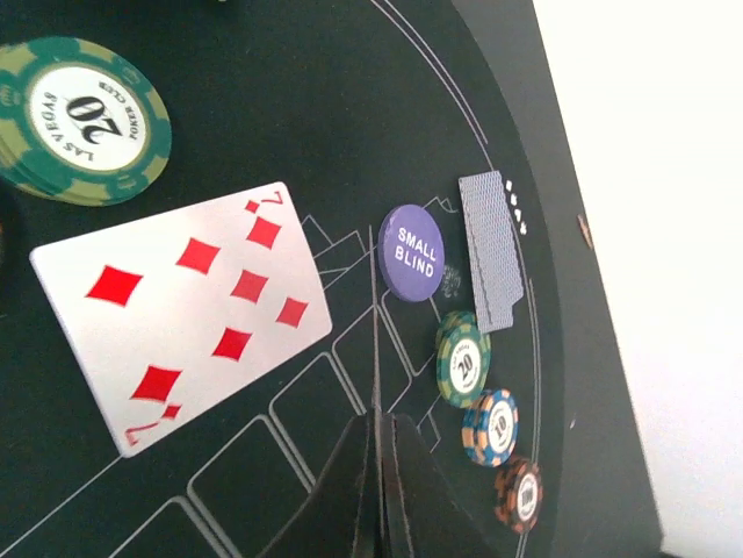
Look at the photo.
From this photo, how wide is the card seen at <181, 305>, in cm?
8.4 cm
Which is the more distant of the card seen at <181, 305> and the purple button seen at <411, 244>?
The purple button
